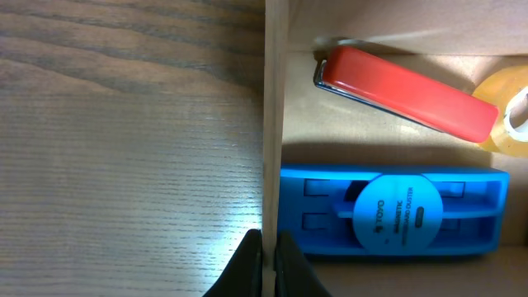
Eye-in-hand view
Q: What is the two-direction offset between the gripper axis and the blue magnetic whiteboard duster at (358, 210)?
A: The gripper should go 5 cm to the right and 2 cm down.
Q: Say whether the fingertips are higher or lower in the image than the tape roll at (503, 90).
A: In the image, the fingertips appear lower than the tape roll at (503, 90).
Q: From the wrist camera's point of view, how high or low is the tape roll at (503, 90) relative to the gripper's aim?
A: That's 4 cm up, gripper frame.
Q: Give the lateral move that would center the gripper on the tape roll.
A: Probably 14 cm to the right.
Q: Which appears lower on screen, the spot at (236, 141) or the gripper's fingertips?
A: In the image, the gripper's fingertips appear lower than the spot at (236, 141).
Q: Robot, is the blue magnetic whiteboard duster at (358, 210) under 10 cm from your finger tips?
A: Yes.
